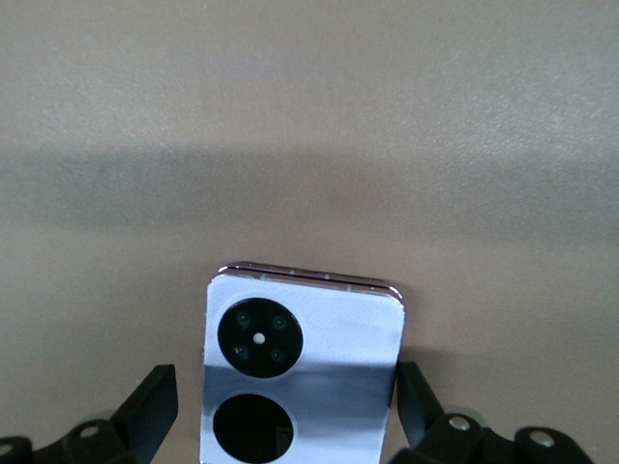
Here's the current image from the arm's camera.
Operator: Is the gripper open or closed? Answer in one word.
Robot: Open
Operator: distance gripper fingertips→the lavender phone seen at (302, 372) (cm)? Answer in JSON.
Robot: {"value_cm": 2.6}
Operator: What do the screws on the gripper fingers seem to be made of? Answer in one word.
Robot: Metal
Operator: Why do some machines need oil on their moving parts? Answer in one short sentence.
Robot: Oil reduces friction and wear between the parts.
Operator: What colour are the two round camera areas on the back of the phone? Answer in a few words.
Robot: They are black.
